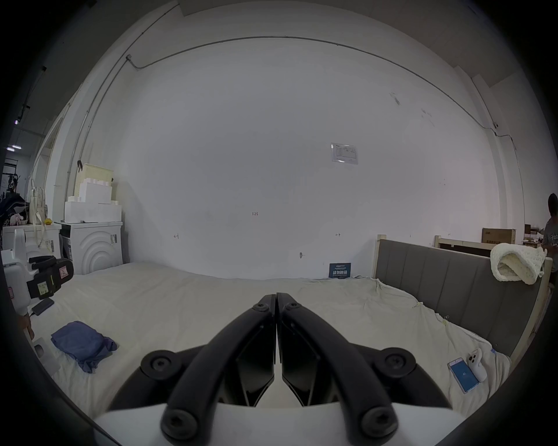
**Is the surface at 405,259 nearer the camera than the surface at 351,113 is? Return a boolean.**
True

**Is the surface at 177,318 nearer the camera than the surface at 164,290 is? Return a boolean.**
True

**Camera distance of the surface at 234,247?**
116.8 centimeters.

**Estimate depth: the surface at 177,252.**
116.2 centimeters.

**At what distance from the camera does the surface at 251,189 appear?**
116.5 centimeters.

